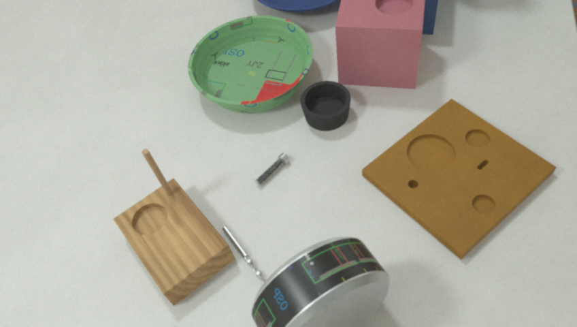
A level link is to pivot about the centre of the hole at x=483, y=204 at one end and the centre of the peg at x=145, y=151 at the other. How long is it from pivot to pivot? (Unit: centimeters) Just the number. 24.1
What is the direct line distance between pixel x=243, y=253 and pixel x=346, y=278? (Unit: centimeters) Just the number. 12.3
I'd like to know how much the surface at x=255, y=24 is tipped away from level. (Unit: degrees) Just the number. 68
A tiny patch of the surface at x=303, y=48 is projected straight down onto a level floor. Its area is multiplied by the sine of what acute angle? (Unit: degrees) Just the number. 24
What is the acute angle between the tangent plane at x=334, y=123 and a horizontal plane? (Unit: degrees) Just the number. 83
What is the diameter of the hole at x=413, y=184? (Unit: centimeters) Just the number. 0.8
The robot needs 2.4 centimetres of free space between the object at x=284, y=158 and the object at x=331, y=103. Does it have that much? Yes
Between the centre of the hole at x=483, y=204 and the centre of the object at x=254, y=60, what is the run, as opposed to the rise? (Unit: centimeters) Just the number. 24.5
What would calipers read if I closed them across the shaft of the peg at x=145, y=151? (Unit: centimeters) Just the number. 0.5
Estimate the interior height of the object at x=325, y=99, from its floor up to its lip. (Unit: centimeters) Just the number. 1.5
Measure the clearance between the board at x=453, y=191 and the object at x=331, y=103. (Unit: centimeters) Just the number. 4.9
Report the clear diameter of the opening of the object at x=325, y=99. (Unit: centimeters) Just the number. 3.7
